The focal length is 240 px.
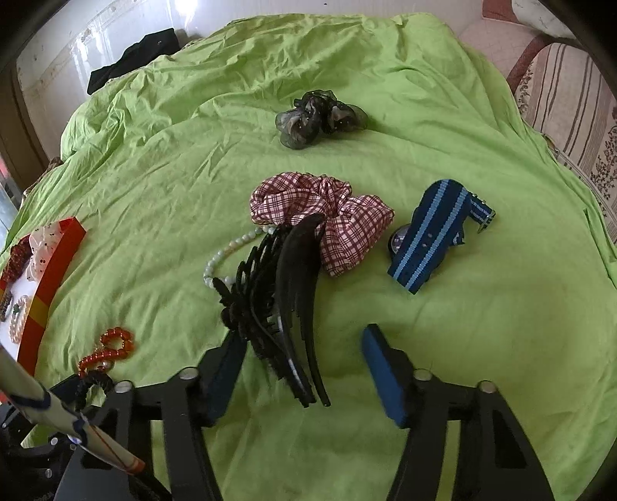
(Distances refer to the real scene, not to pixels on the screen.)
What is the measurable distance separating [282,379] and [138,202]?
0.243m

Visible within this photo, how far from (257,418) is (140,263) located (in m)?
0.149

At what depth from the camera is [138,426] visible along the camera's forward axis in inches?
1.90

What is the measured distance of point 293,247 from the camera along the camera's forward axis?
11.6 centimetres

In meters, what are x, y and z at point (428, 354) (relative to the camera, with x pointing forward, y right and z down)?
(0.108, 0.066, 0.047)

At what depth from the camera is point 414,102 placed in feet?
0.721

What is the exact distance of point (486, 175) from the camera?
18.1 centimetres

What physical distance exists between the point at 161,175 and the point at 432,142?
1.081ft

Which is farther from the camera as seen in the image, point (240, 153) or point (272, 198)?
point (240, 153)

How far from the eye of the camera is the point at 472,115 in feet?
0.658

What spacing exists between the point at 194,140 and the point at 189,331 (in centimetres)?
29.6

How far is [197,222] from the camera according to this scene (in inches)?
7.22

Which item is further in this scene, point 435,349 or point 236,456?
point 435,349

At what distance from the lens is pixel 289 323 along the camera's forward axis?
97 millimetres

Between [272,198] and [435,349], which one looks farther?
[272,198]

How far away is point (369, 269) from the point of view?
14.4cm

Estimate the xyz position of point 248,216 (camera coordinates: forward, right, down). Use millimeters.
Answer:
(185, -45, -40)
